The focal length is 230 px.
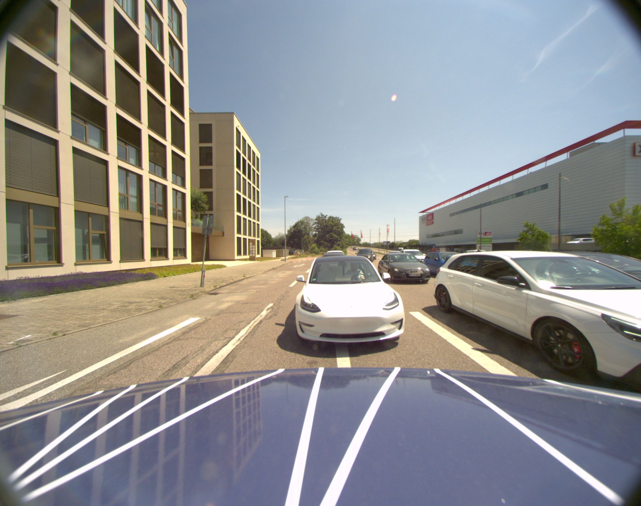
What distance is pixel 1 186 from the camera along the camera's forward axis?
9711 millimetres

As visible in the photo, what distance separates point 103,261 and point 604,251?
49.3 m

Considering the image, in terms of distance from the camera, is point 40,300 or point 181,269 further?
point 181,269

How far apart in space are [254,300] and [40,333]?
16.5 ft

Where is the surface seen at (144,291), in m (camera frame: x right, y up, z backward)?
(-7.93, -1.63, -10.07)

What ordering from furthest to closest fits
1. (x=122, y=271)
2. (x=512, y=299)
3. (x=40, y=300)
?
(x=122, y=271) > (x=40, y=300) > (x=512, y=299)

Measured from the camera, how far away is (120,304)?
7922mm

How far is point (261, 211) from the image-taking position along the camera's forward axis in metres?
49.1

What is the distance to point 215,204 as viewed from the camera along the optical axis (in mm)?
35080

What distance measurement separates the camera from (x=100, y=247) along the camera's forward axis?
14652 millimetres

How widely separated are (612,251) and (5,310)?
47690mm

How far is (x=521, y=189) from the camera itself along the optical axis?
255 feet

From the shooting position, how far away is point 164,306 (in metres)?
7.87

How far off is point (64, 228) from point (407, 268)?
17.9 meters

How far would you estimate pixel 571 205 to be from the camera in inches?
2415

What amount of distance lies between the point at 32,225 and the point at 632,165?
94049mm

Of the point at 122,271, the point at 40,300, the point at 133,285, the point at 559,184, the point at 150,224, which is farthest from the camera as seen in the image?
the point at 559,184

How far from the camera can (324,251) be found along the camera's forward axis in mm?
68269

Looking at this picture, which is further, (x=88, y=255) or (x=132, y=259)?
(x=132, y=259)

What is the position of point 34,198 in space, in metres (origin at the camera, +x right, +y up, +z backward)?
(-13.90, 2.76, -10.90)

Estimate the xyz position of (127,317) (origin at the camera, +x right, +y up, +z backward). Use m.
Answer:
(-5.59, -1.79, -6.48)

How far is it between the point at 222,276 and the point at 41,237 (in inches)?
351
